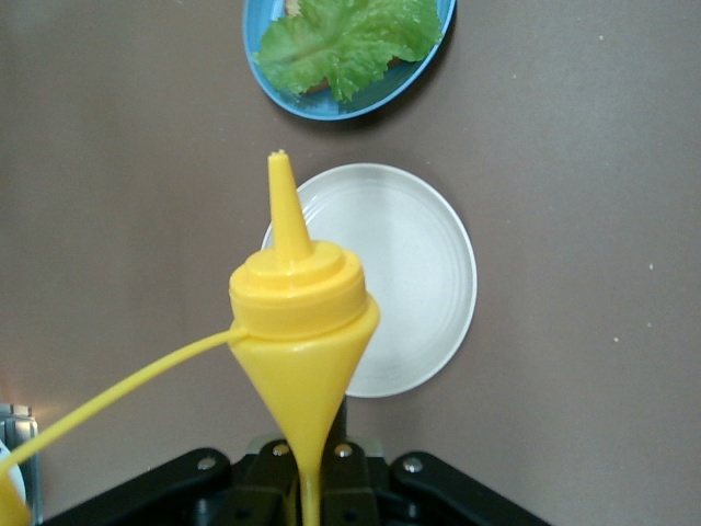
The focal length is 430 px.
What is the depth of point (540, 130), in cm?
32.6
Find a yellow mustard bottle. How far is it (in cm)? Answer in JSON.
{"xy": [302, 306], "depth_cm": 11.0}
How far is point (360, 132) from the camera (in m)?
0.378
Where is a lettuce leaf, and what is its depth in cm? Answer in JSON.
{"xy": [342, 43], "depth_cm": 33.9}
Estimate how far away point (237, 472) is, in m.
0.115
